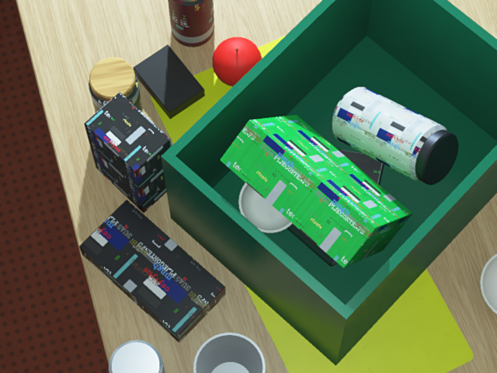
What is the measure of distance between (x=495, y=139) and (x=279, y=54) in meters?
0.370

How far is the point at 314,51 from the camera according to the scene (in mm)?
1869

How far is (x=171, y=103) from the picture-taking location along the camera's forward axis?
1.955 m

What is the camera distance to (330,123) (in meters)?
1.966

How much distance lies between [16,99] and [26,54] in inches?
4.24

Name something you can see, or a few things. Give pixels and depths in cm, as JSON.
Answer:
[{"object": "box", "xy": [129, 151], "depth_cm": 179.0}]

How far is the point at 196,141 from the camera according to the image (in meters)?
1.740

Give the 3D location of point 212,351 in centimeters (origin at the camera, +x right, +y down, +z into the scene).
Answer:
(-4.6, 20.9, 179.6)

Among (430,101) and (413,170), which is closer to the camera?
(413,170)

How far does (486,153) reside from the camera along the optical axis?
194.9cm

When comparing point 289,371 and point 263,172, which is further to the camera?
point 289,371

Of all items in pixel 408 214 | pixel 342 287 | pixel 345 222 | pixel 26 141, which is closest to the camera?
pixel 345 222

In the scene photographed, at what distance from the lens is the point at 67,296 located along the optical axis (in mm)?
2848

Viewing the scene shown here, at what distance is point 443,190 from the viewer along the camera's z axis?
75.95 inches

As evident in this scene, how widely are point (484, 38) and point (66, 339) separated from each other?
1.329 metres

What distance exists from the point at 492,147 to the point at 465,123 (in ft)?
0.164

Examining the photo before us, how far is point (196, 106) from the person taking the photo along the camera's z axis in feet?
6.492

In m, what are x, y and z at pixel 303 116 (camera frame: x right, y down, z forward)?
(0.076, -0.097, 1.969)
